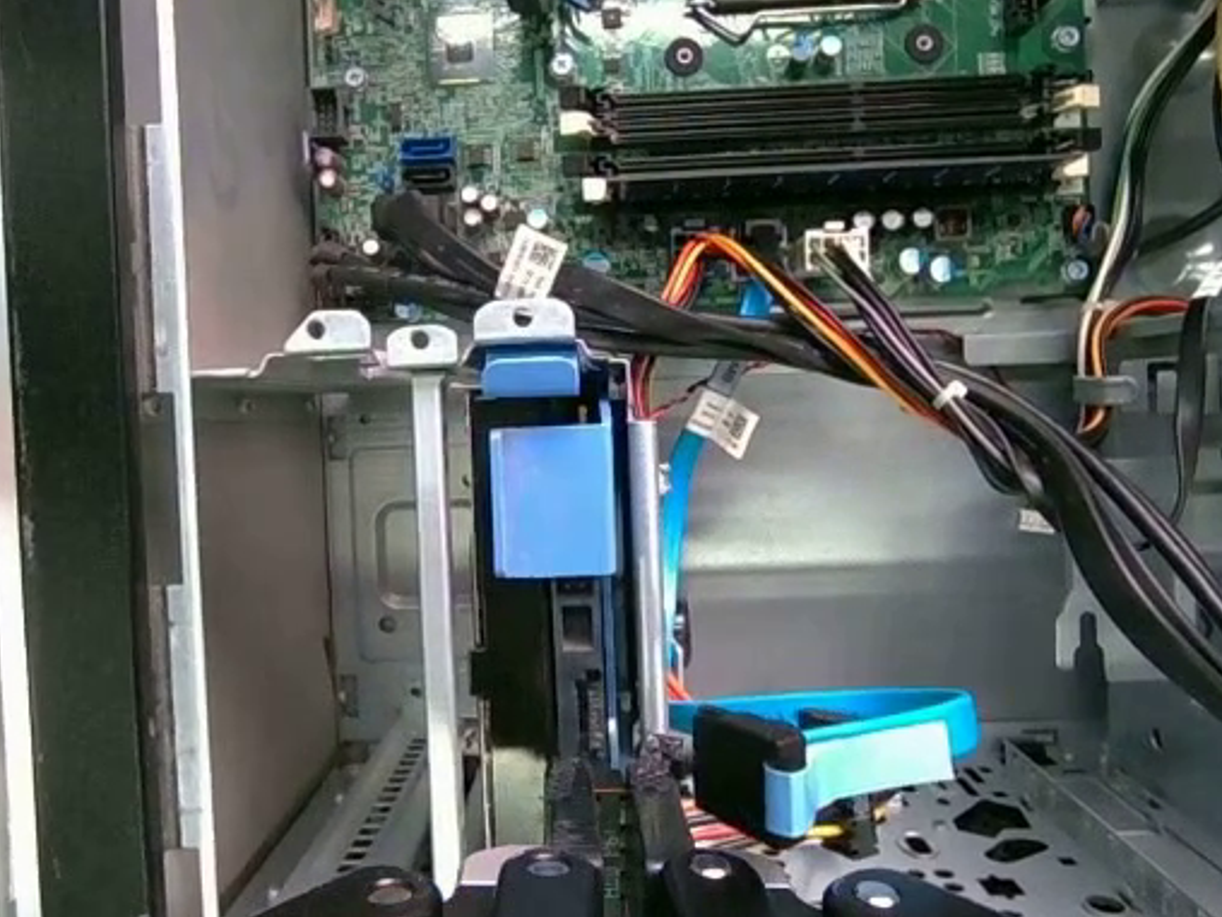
(1) If the image were mirrored left-to-right, which side would the blue carrier bracket at column 780, row 754 be on relative to the blue plastic block at column 549, row 475, left or right?
a. left
b. right
Solution: a. left
(2) If the blue plastic block at column 549, row 475 got shoved toward the blue carrier bracket at column 780, row 754, would it move to the right from the camera's view?
a. yes
b. no
Solution: a. yes
(3) Treating the image as a 2D array with row 0 at the bottom, is the blue plastic block at column 549, row 475 in a higher-numbered row than the blue carrier bracket at column 780, row 754?
a. no
b. yes
Solution: b. yes
